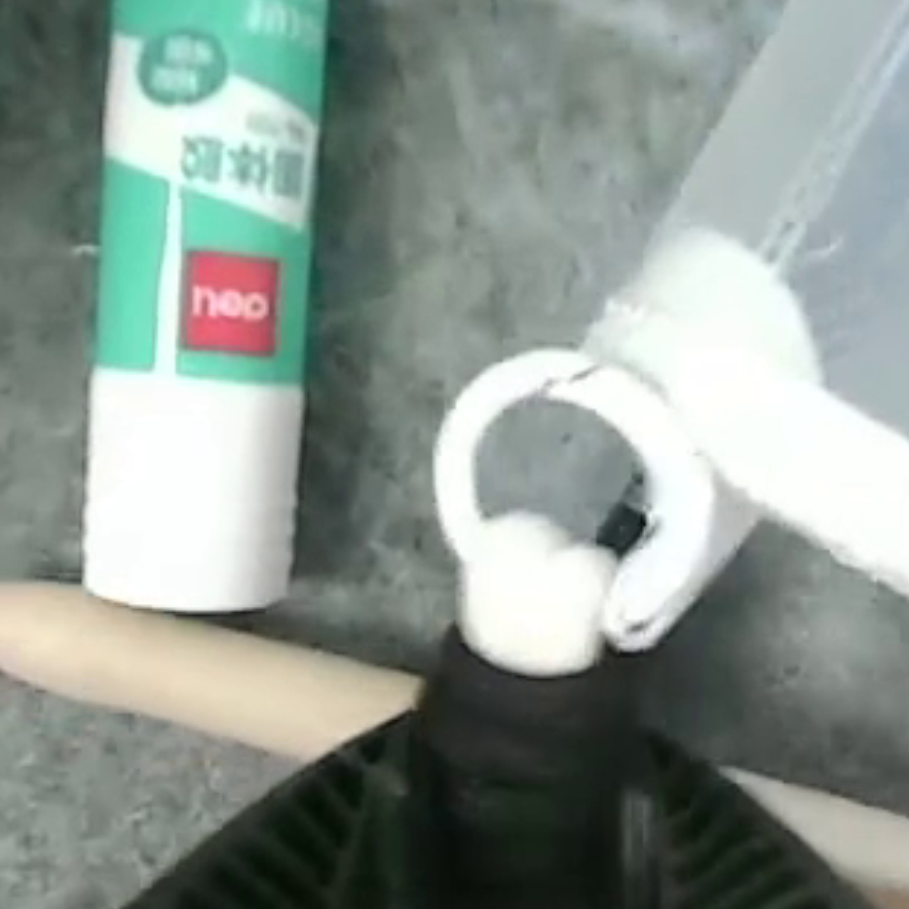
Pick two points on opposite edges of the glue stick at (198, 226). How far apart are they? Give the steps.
Actual size ≈ 1.9 cm
Opposite edges: (100, 221), (307, 233)
Size in the image = √((307 − 100)² + (233 − 221)²) = 207 px
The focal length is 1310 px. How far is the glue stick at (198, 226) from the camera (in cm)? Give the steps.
Depth = focal length × actual size ÷ size in the image = 1310 × 1.9 ÷ 207 = 12.0 cm
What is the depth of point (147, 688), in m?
0.135
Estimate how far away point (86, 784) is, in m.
0.145
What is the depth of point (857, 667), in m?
0.149
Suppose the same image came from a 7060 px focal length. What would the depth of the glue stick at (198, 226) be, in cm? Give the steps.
Depth = focal length × actual size ÷ size in the image = 7060 × 1.9 ÷ 207 = 64.8 cm
